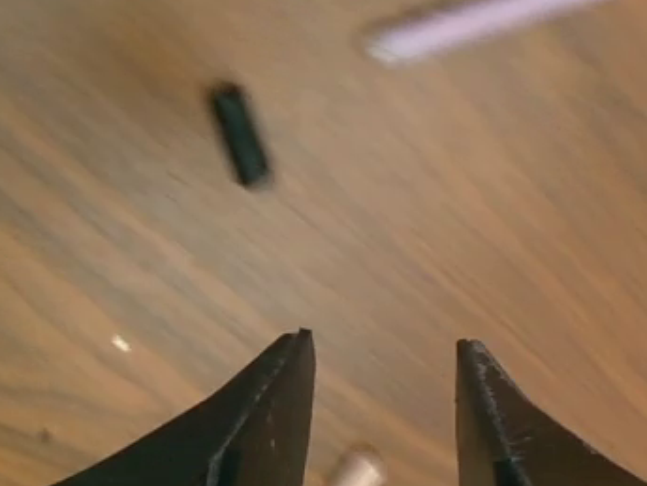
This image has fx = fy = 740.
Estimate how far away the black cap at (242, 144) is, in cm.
22.3
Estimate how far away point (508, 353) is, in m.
0.297
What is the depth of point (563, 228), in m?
0.283
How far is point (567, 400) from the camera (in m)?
0.316
